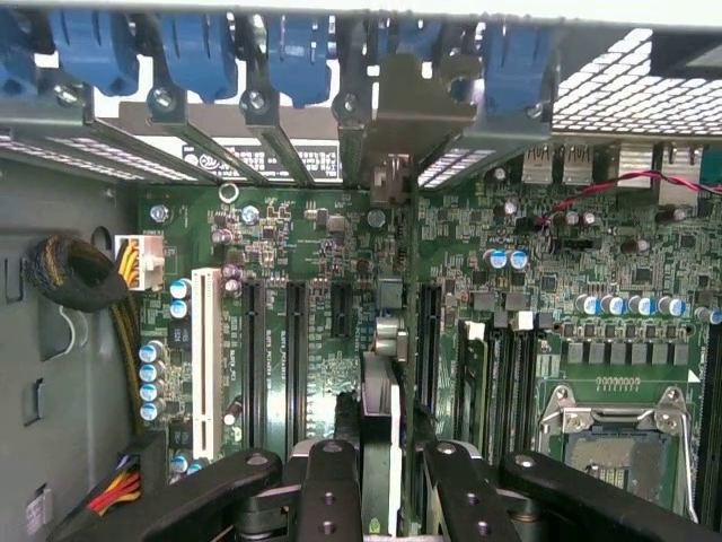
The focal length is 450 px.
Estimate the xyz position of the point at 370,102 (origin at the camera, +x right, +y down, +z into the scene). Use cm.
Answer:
(0.2, -3.8, 9.7)

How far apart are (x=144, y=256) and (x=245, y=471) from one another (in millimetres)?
121

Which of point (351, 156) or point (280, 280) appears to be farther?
point (280, 280)

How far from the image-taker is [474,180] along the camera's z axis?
0.206 meters

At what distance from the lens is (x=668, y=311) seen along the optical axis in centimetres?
20.8

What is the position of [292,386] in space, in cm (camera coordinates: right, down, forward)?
(-3.2, 5.3, 21.1)

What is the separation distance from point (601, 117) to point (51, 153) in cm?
17.5

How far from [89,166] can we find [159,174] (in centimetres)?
2.6

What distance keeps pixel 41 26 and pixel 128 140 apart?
0.113 ft

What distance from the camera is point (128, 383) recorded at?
20.7 centimetres

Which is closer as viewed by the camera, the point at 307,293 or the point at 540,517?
the point at 540,517

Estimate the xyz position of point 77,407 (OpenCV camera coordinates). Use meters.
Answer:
(-0.112, 0.052, 0.174)

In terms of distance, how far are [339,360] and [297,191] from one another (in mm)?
82

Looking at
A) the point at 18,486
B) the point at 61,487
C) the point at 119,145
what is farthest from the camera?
the point at 61,487

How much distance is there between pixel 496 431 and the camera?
0.215 m

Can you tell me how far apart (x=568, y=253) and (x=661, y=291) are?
0.051 meters

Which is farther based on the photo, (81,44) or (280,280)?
(280,280)

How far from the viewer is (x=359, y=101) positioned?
9.7 centimetres

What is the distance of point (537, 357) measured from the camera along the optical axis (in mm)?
213

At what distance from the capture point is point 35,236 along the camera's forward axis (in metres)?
0.148

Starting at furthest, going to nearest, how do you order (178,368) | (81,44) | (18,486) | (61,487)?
(178,368) → (61,487) → (18,486) → (81,44)

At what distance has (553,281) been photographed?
8.31 inches

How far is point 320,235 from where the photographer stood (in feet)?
0.679
